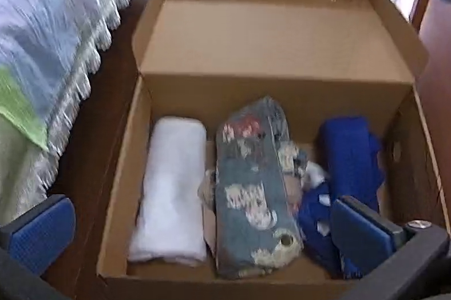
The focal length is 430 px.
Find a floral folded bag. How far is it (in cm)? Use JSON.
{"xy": [254, 186], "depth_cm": 44.3}
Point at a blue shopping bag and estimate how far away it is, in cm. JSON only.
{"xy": [348, 158], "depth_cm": 47.1}
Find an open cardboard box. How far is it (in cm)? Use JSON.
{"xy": [122, 186], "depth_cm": 41.0}
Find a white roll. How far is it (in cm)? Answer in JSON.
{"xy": [171, 191], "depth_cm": 46.7}
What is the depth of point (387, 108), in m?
0.495
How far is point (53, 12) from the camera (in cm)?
50.6
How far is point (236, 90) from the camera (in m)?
0.503
